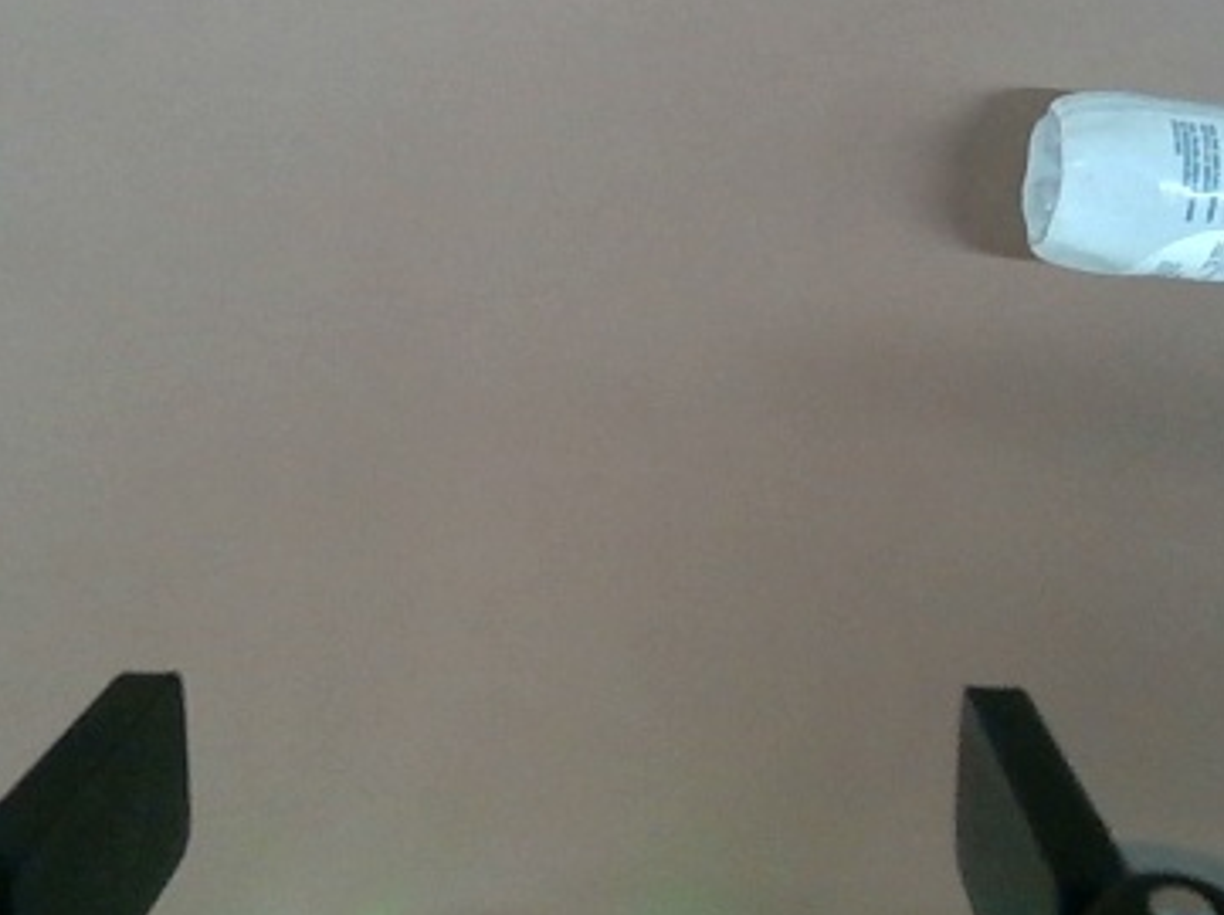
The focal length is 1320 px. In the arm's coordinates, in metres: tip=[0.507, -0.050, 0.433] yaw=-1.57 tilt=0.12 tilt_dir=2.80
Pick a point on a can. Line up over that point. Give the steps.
Can: at (1140, 184)
Going straight down, the gripper lands at: (676, 205)
Offset right in the picture ≈ 0.184 m
Offset up in the picture ≈ 0.018 m
Picture right, in the arm's axes = (cos(yaw), sin(yaw)) = (cos(-1.57), sin(-1.57)) = (0.001, -1.000)
Picture up, in the arm's axes = (-sin(yaw), cos(yaw)) = (1.000, 0.001)
Move = offset right * picture right + offset up * picture up = 0.184 * (0.001, -1.000) + 0.018 * (1.000, 0.001) = (0.018, -0.184) m
Goal = tip + move = (0.507, -0.050) + (0.018, -0.184) = (0.525, -0.234) m
Length of the move = sqrt(0.018^2 + (-0.184)^2) = 0.185 m
Lined up already (within 0.02 m)? 0.185 >= 0.02, so no
